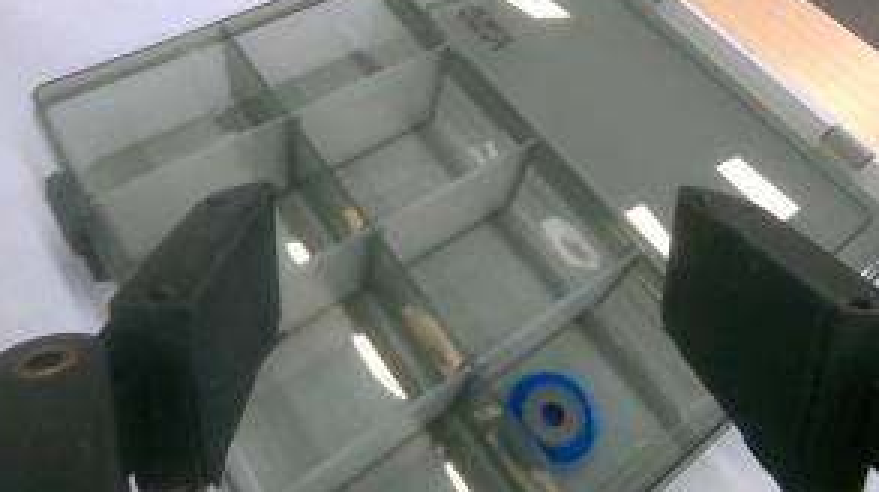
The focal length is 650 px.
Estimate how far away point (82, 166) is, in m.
0.228
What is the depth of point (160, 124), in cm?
23.8
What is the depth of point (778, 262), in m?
0.075
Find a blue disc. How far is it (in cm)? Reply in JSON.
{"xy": [547, 400], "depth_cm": 19.9}
